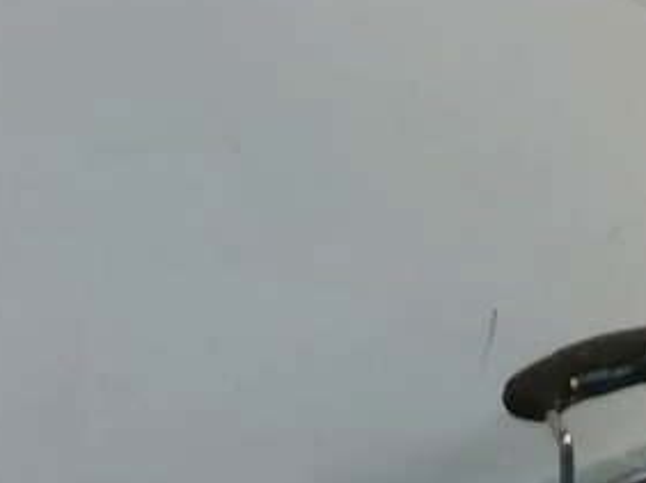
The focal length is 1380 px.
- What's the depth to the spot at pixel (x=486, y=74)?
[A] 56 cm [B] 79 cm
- [A]
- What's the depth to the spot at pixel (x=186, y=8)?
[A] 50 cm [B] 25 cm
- [A]
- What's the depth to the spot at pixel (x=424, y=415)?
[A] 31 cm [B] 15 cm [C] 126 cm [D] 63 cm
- [D]
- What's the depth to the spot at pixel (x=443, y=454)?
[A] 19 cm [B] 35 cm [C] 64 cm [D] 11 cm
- [C]
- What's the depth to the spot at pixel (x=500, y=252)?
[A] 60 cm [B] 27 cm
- [A]
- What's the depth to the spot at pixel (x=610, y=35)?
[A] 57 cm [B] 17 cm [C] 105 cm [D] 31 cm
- [A]
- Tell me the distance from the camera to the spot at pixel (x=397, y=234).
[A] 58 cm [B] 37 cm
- [A]
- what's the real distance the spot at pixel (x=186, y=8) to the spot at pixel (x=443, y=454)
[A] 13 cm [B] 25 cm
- [B]
